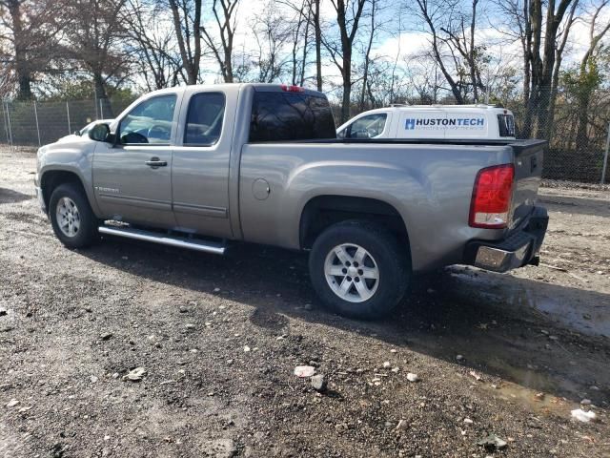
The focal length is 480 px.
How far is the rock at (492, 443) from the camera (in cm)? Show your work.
Edges: (476, 443), (507, 443)
True size ~ 16.7 cm
Apparent size = 507 - 476 = 31 px
Depth = focal length * true size / apparent size = 480 * 16.7 / 31 = 258.6 cm
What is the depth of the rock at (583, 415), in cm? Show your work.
Edges: (570, 413), (596, 418)
True size ~ 16.2 cm
Apparent size = sqrt((596 - 570)**2 + (418 - 413)**2) = 26 px
Depth = focal length * true size / apparent size = 480 * 16.2 / 26 = 299.1 cm
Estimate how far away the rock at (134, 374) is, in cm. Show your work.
Edges: (123, 379), (145, 369)
True size ~ 16.4 cm
Apparent size = sqrt((145 - 123)**2 + (379 - 369)**2) = 24 px
Depth = focal length * true size / apparent size = 480 * 16.4 / 24 = 328.0 cm
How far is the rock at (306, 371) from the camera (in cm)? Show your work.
Edges: (293, 372), (316, 371)
True size ~ 15.5 cm
Apparent size = sqrt((316 - 293)**2 + (372 - 371)**2) = 23 px
Depth = focal length * true size / apparent size = 480 * 15.5 / 23 = 323.5 cm
